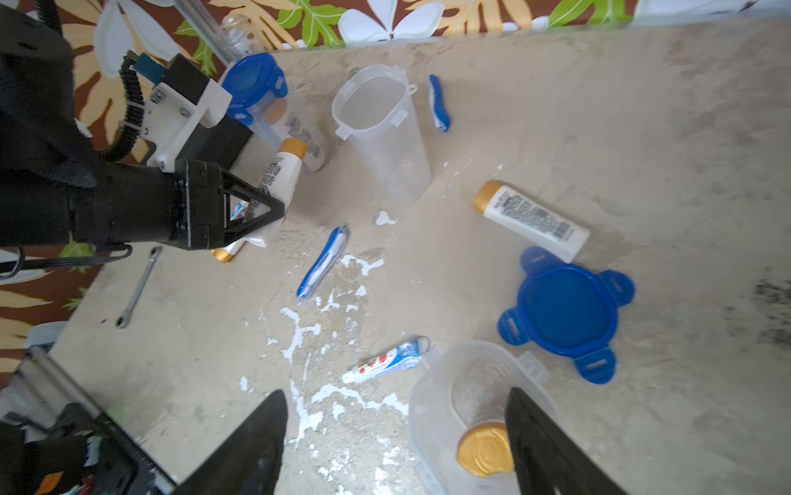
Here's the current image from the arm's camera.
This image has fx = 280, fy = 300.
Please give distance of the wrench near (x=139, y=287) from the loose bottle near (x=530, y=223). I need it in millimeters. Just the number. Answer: 634
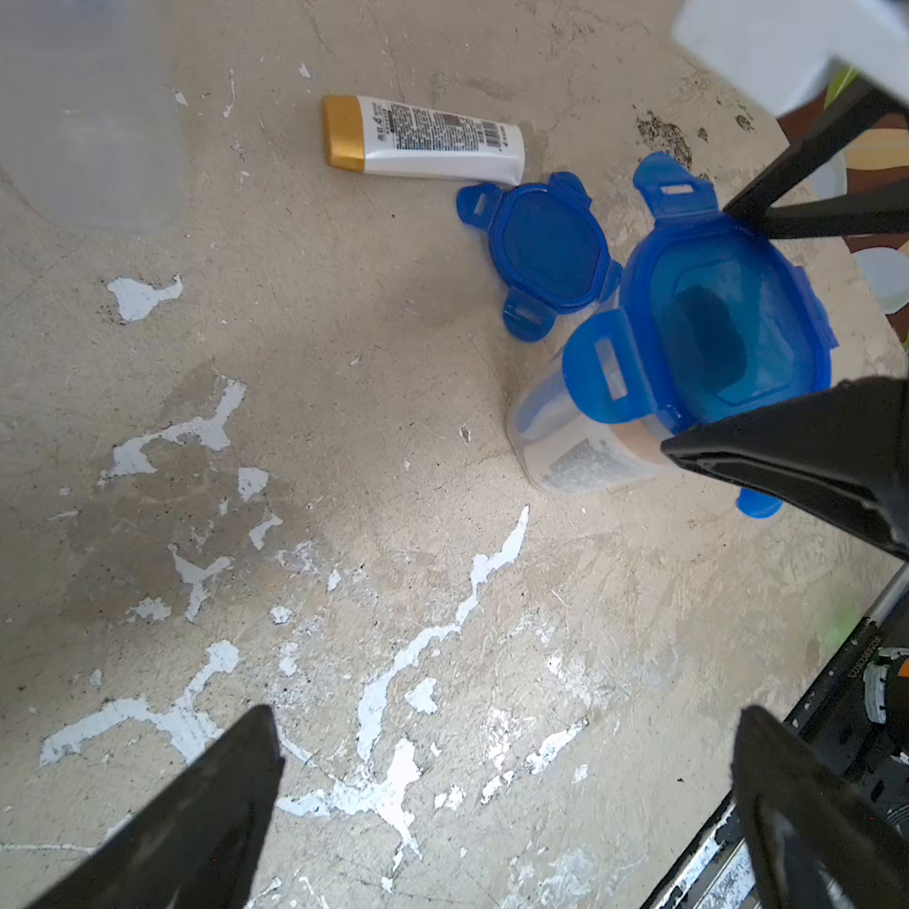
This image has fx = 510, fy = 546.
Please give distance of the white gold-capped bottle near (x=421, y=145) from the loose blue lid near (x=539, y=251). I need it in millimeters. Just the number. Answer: 91
